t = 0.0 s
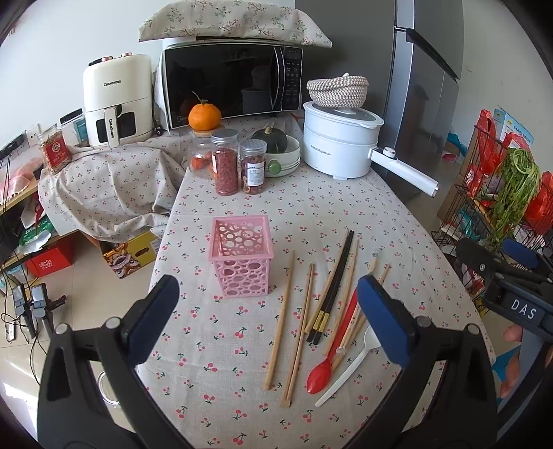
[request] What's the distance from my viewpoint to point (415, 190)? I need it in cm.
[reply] 100.4 cm.
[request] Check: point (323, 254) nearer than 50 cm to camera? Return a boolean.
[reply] True
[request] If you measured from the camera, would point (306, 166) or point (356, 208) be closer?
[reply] Point (356, 208).
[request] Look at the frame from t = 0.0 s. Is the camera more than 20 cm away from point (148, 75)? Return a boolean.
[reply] True
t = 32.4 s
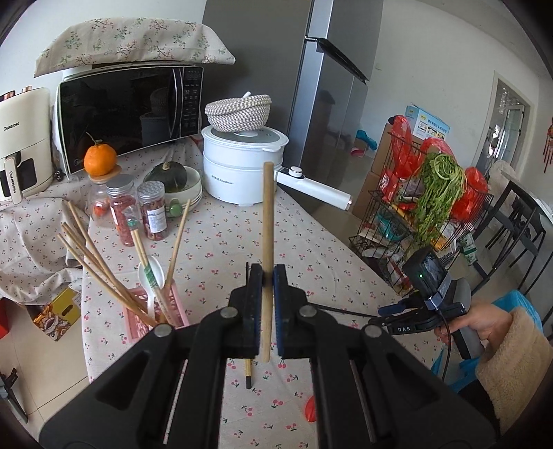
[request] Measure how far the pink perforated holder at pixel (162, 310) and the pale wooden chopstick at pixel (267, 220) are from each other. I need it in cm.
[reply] 19.1 cm.
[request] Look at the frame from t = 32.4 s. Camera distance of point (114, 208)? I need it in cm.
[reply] 33.1 cm.
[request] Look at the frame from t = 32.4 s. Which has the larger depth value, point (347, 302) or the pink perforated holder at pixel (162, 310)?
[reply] Point (347, 302).
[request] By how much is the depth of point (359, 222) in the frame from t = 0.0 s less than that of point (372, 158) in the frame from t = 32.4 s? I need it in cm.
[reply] 199.9 cm.
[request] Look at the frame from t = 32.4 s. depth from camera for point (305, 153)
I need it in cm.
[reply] 69.9 cm.
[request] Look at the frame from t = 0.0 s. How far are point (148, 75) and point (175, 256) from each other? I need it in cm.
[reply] 56.3 cm.
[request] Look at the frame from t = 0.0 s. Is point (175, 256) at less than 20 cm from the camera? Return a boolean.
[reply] False
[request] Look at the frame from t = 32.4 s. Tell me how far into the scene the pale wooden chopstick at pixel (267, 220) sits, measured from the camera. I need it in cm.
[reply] 14.4 cm.
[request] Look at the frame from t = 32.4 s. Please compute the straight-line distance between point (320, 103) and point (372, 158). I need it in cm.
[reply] 220.8 cm.
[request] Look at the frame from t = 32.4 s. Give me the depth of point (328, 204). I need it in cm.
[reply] 126.3 cm.
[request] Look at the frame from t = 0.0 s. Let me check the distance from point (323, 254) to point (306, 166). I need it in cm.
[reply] 32.5 cm.
